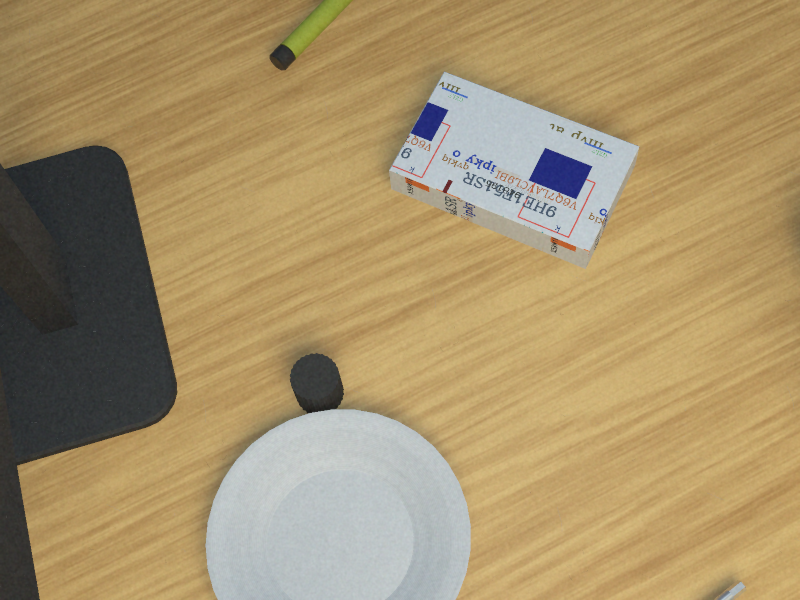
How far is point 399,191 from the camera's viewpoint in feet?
2.886

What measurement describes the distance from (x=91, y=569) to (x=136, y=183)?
0.277m

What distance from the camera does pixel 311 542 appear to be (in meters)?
0.782

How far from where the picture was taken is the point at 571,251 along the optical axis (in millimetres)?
836

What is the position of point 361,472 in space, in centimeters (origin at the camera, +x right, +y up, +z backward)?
(-2.5, -11.1, -79.8)

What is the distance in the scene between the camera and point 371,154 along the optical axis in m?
0.896

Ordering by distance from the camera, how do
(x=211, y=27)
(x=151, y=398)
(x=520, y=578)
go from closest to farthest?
(x=520, y=578)
(x=151, y=398)
(x=211, y=27)

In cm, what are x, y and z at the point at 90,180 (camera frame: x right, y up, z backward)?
(-22.1, 8.5, -88.8)

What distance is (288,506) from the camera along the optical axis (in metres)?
0.792

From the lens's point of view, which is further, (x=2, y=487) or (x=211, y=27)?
(x=211, y=27)

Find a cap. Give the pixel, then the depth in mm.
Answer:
[316,383], 794 mm

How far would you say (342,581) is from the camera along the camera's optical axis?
30.37 inches

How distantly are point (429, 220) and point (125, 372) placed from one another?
232 mm

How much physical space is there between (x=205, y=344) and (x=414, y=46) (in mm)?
276

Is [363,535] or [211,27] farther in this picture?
[211,27]

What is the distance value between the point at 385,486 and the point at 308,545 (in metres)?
0.061

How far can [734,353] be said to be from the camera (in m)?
0.821

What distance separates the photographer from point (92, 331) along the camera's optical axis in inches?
33.13
